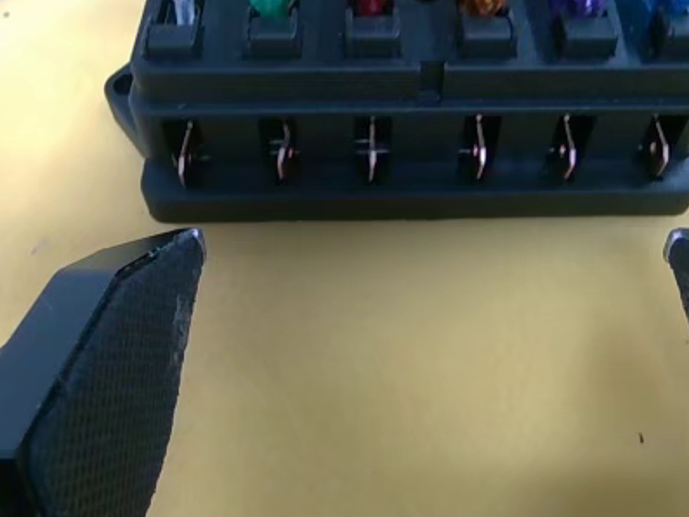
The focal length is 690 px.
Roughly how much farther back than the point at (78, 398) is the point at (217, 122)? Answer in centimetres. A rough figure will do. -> The point at (217, 122) is 4 cm farther back.
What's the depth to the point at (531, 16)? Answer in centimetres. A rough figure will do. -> The camera is 11 cm from the point at (531, 16).
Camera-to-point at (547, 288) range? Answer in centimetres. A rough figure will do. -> Roughly 12 cm from the viewpoint.
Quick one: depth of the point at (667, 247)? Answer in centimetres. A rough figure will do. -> Estimated at 10 cm.
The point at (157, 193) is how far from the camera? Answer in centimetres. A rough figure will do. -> Roughly 12 cm.
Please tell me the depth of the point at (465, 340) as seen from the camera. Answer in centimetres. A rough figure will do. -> Estimated at 11 cm.
